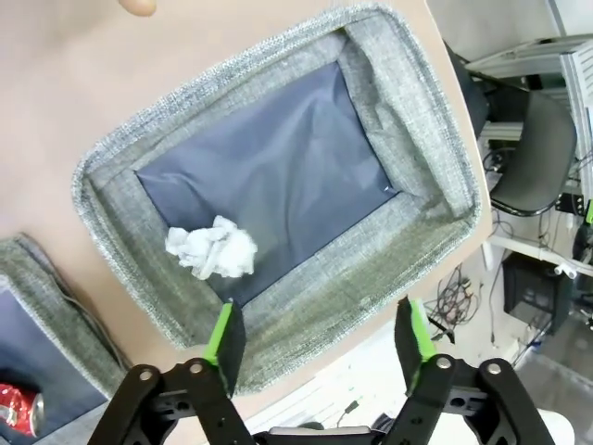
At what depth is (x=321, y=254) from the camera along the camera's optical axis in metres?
0.335

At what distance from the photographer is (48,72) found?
0.677 ft

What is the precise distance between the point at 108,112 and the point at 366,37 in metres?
0.226

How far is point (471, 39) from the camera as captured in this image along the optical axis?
4.936 feet

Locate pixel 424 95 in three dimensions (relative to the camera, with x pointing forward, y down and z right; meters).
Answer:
(0.264, -0.116, 0.108)

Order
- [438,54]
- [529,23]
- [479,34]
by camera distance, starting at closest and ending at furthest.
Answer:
[438,54]
[479,34]
[529,23]

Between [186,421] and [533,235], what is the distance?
248.2cm

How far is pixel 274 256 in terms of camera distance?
0.319 meters

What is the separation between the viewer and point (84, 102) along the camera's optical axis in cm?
22.7

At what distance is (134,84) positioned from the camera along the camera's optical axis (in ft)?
0.792

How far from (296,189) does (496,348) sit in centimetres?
245.6

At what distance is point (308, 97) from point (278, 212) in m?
0.111

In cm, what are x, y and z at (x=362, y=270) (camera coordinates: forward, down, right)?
(32.2, 4.2, 6.0)

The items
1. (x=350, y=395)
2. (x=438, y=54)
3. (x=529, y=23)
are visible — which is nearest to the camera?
(x=438, y=54)

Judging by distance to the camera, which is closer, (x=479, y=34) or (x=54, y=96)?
(x=54, y=96)

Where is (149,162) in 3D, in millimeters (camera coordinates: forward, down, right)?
(251, -53, -123)

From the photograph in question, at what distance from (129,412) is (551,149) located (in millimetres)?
1089

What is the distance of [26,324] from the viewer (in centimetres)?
23.5

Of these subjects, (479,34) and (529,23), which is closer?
(479,34)

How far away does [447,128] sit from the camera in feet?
0.901

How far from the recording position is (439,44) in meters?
0.344

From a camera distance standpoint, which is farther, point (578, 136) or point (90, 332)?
point (578, 136)

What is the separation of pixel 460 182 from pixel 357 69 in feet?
0.474
